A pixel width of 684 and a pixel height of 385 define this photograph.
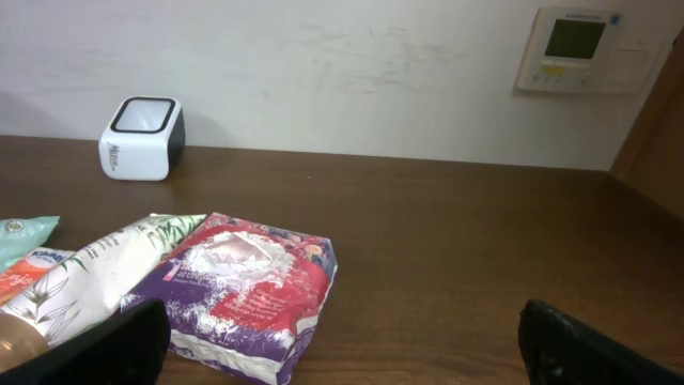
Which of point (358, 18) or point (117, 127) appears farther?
point (358, 18)

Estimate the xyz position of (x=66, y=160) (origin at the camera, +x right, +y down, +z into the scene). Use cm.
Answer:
(-41.8, -4.6, 52.8)

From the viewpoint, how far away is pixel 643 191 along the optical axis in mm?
602

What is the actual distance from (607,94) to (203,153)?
704mm

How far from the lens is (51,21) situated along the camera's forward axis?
514mm

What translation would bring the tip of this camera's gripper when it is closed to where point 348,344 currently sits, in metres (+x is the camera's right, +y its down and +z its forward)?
(0.008, 0.092, 0.191)

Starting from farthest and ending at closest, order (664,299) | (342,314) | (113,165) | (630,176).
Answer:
(630,176), (113,165), (664,299), (342,314)

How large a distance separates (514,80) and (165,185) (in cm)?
57.6

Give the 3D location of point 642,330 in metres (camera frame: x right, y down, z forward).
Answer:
(0.288, 0.132, 0.325)

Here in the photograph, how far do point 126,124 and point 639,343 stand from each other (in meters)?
0.645

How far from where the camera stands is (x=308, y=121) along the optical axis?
60.2 cm

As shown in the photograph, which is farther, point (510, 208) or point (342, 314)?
point (510, 208)

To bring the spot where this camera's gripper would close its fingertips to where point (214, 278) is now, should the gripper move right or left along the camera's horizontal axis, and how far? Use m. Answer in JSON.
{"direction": "left", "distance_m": 0.092}

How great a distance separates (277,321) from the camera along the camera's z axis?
0.765 ft

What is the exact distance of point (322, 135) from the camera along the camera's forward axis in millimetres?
616

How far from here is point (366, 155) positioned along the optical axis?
63.9 cm

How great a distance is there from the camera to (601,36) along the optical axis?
21.10 inches

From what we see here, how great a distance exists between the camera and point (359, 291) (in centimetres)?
34.0

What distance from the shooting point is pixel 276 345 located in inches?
8.81

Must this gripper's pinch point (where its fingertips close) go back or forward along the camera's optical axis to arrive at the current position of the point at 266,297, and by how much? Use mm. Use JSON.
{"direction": "forward", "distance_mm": 151}

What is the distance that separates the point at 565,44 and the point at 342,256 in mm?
490

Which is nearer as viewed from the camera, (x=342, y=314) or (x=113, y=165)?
(x=342, y=314)

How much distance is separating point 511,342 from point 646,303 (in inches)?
7.10

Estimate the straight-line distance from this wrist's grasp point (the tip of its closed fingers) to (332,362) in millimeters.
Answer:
202

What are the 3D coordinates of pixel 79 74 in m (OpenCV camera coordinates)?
(-0.415, -0.187, 0.550)

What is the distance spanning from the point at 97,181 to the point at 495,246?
21.31 inches

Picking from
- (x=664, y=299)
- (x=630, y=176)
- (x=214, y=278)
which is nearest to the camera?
(x=214, y=278)
